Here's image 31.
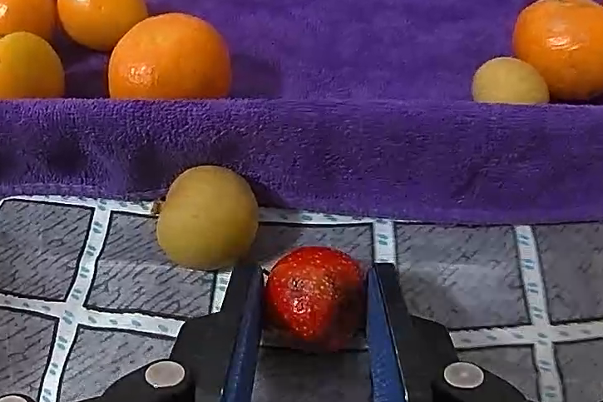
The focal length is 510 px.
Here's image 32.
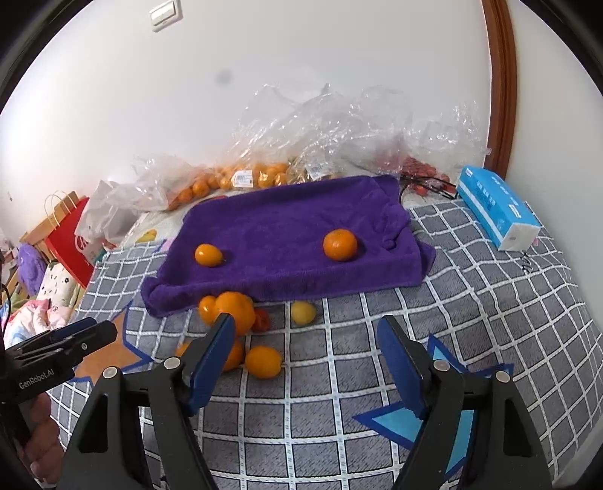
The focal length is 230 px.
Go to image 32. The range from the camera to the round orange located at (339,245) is 27.2 cm.
